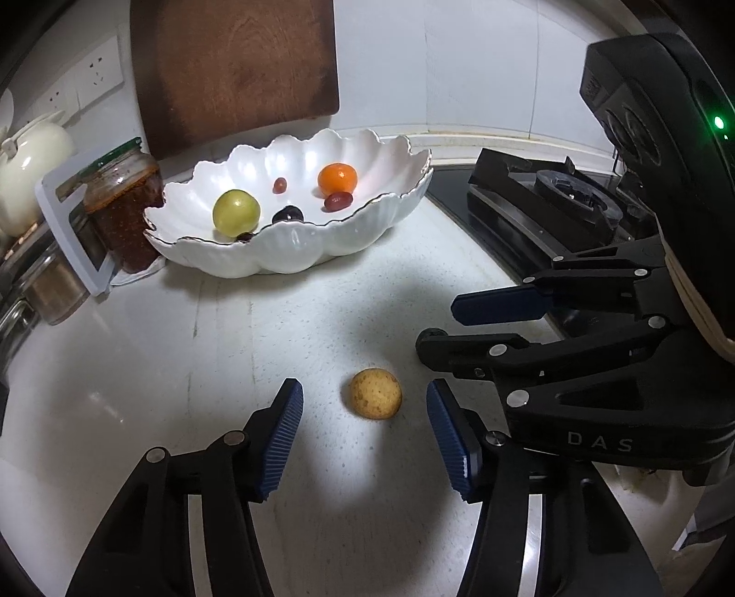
How far apart, point to point, are point (359, 447) and the tan speckled round fruit at pixel (375, 393)? A rough figure will do.
Answer:
approximately 31 mm
Which is closer to the camera if you compare the tan speckled round fruit at pixel (375, 393) and point (160, 504)?
Answer:
point (160, 504)
Next, the distance between point (589, 361) and point (200, 421). A rough figure will do.
Answer:
approximately 190 mm
Quick one: depth of point (447, 504)? A rough figure will do.
Answer:
approximately 108 mm
how far away is point (447, 504) from point (160, 504)
A rough figure will do.
Answer:
approximately 119 mm
